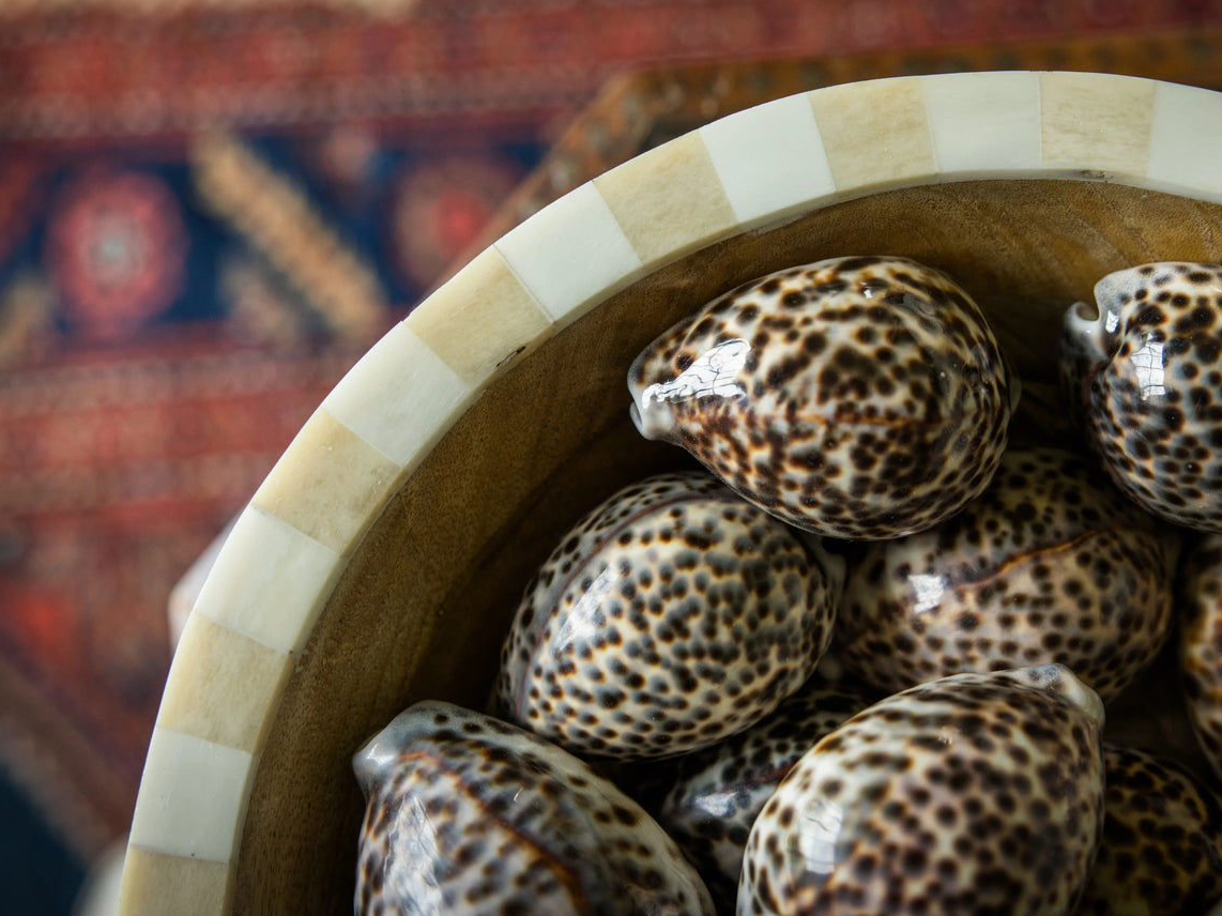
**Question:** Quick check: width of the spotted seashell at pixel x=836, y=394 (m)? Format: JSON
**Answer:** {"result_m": 0.054}

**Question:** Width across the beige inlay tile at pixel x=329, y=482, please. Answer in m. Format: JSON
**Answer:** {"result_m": 0.026}

